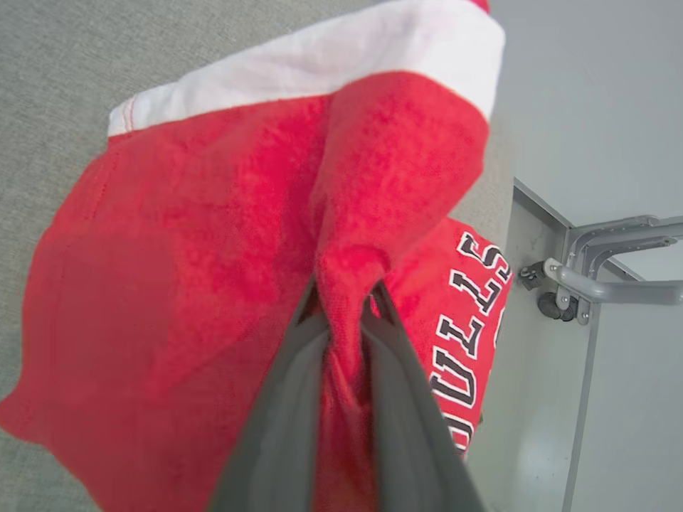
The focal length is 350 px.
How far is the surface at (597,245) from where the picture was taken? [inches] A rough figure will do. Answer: approximately 31 inches
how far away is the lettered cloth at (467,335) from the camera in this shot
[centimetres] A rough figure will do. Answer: approximately 23 centimetres
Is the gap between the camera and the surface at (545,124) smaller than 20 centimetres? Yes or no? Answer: no
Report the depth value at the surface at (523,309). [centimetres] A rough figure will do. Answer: approximately 78 centimetres
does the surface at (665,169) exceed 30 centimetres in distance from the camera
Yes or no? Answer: yes
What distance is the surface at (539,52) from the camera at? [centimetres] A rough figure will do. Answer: approximately 49 centimetres
